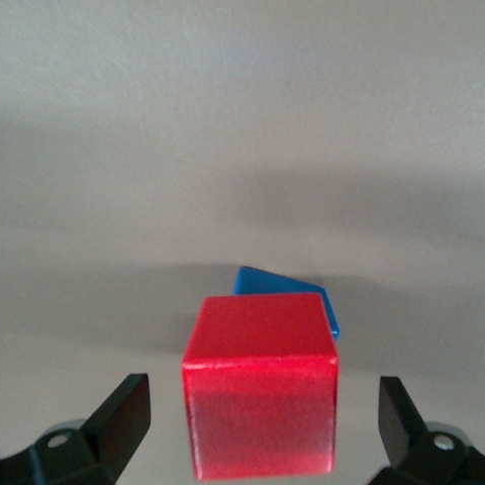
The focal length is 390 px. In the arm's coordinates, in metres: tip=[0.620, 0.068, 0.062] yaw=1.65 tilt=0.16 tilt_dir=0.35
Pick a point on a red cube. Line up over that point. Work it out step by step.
Red cube: at (259, 394)
Spot straight below the gripper: (268, 386)
Error right in the image ≈ -0.002 m
Error up in the image ≈ 0.019 m, ignoring height (the point only appears below the landing spot because of the viewpoint)
Image right, in the arm's axes = (cos(yaw), sin(yaw)) = (cos(1.65), sin(1.65)) = (-0.079, 0.997)
Image up, in the arm's axes = (-sin(yaw), cos(yaw)) = (-0.997, -0.079)
Move = error right × image right + error up × image up = -0.002 × (-0.079, 0.997) + 0.019 × (-0.997, -0.079) = (-0.019, -0.003) m
Target = tip + move = (0.620, 0.068) + (-0.019, -0.003) = (0.601, 0.065) m
Length of the move = √((-0.019)² + (-0.003)²) = 0.019 m
Lined up to begin with (within 0.02 m)? 0.019 < 0.02, so yes
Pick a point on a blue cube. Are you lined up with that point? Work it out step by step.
Blue cube: at (259, 282)
Spot straight below the gripper: (268, 386)
Error right in the image ≈ -0.005 m
Error up in the image ≈ 0.026 m
Image right, in the arm's axes = (cos(yaw), sin(yaw)) = (cos(1.65), sin(1.65)) = (-0.079, 0.997)
Image up, in the arm's axes = (-sin(yaw), cos(yaw)) = (-0.997, -0.079)
Move = error right × image right + error up × image up = -0.005 × (-0.079, 0.997) + 0.026 × (-0.997, -0.079) = (-0.026, -0.007) m
Target = tip + move = (0.620, 0.068) + (-0.026, -0.007) = (0.594, 0.061) m
Length of the move = √((-0.026)² + (-0.007)²) = 0.027 m
Lined up (within 0.02 m)? 0.027 ≥ 0.02, so no
